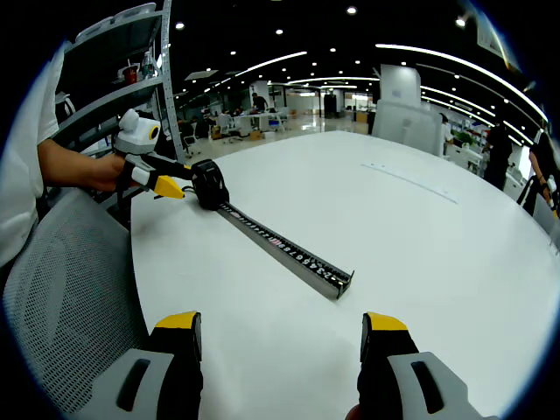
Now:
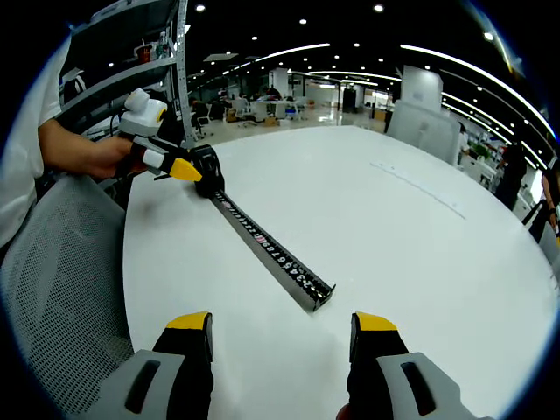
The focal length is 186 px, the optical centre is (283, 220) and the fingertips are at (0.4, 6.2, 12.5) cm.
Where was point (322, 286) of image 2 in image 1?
[341, 274]
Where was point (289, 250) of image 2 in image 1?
[304, 248]
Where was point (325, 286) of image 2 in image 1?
[344, 274]
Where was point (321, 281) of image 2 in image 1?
[340, 270]
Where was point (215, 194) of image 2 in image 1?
[221, 206]
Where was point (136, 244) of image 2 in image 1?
[146, 259]
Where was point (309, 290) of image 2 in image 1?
[330, 280]
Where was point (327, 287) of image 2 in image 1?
[346, 275]
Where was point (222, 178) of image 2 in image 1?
[226, 191]
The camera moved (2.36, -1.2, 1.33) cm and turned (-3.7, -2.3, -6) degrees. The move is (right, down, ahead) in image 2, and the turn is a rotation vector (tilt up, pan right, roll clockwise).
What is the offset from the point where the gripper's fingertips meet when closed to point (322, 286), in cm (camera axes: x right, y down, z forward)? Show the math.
In image 1: (341, 274)
Lens distortion: small
Without the rotation = (341, 274) rotated by (3.7, 2.3, 6) degrees = (343, 268)
Disparity in x = 343 − 322 = 21 px
Pixels from centre = 343 − 283 = 60 px
Depth = (focal length × move right − pixels from centre × move ahead) / disparity = (186 × 2.36 − 60 × 1.33) / 21 = (438.96 − 79.8) / 21 = 359.16 / 21 = 17.1 cm
Right of the camera ≈ 3.9 cm
Down from the camera ≈ 6.4 cm
Offset = (right, down, depth) − fingertips = (3.9, 6.4, 17.1) − (0.4, 6.2, 12.5) = (3.5, 0.2, 4.6) cm
Between the fingers? no
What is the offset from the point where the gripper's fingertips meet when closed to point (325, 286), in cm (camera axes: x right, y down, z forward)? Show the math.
In image 1: (344, 274)
Lens distortion: too large to triangulate
Depth by eye ≈ 16.1 cm
Right of the camera ≈ 3.9 cm
Down from the camera ≈ 6.1 cm
Offset = (right, down, depth) − fingertips = (3.9, 6.1, 16.1) − (0.4, 6.2, 12.5) = (3.5, -0.1, 3.6) cm
Between the fingers? no
